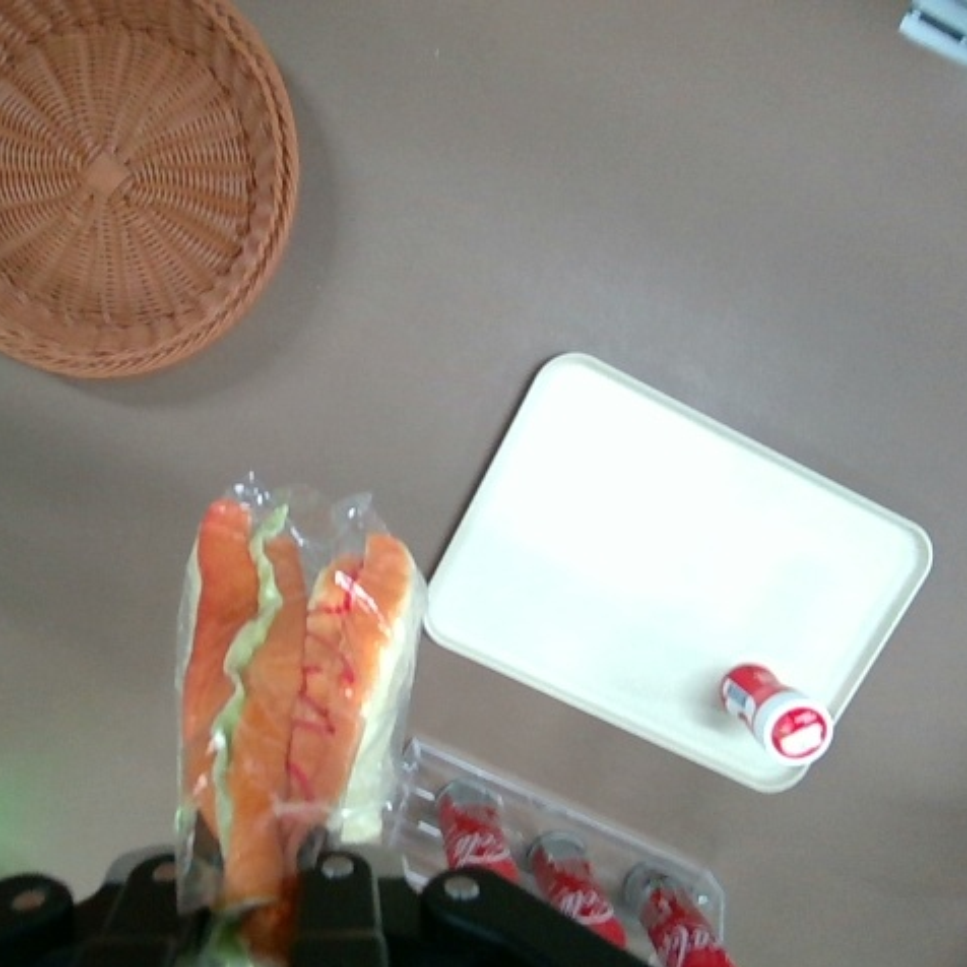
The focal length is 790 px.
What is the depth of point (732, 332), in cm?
63.3
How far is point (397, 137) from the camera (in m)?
0.60
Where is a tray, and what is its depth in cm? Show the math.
Pixel: (636, 527)
Endpoints: (480, 483), (864, 679)
Span in pixels = √((864 - 480)² + (679 - 483)²) = 431 px
Physical span ≈ 37.9 cm
Depth = focal length · physical span / span in pixels = 790 · 37.9 / 431 = 69.5 cm
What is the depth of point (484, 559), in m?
0.66
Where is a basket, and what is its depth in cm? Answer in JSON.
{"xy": [90, 181], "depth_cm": 59.0}
